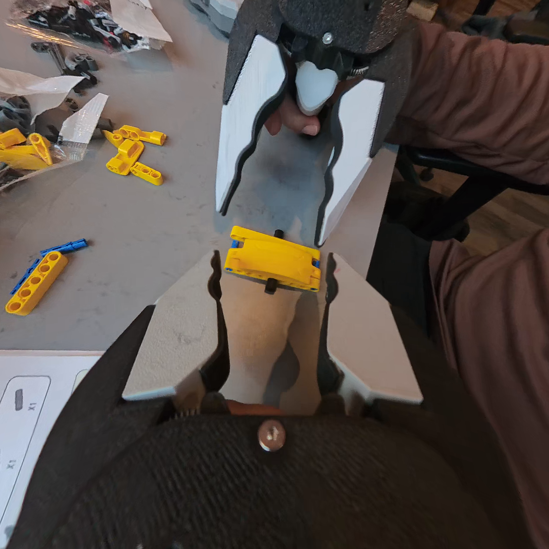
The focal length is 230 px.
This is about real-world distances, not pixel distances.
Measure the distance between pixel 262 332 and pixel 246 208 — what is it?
0.102m

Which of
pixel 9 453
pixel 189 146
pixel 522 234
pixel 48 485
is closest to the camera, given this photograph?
pixel 48 485

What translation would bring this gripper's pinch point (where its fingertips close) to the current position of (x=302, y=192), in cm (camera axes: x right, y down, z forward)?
(2.6, -6.0, 6.0)

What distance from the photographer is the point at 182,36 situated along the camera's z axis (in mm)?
263

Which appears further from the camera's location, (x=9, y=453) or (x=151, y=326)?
(x=9, y=453)

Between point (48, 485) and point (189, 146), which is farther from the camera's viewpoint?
point (189, 146)

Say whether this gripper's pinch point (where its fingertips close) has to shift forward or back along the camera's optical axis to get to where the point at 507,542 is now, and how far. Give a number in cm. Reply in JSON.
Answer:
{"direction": "back", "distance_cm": 11.2}

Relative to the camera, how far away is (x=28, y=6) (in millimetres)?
213

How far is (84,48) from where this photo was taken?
8.05 inches

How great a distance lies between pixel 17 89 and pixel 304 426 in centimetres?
25.8

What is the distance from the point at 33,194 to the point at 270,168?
0.177 meters

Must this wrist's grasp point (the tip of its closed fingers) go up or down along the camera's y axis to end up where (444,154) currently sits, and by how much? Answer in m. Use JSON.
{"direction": "up", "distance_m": 0.131}

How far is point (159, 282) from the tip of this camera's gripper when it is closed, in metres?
0.080

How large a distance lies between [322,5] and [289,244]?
0.440 ft

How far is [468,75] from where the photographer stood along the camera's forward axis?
0.674 feet

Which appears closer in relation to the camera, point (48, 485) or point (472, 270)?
point (48, 485)

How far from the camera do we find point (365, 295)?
0.095 metres

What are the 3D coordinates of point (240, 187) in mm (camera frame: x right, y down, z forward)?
(-30, -75, 199)

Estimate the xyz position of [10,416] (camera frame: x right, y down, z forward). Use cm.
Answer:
(-13.0, 7.0, 11.4)

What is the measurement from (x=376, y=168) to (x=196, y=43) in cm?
24.9

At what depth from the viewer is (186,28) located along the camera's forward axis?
0.270 meters

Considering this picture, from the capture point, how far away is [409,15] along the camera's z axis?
129 mm

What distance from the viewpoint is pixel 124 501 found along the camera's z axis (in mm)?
41

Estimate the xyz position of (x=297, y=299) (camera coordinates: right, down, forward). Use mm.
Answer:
(17, 19, 171)

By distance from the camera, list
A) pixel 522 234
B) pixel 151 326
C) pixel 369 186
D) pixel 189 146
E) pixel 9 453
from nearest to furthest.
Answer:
pixel 151 326
pixel 9 453
pixel 189 146
pixel 369 186
pixel 522 234

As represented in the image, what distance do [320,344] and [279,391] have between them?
0.087 meters

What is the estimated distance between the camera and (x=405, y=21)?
0.129 m
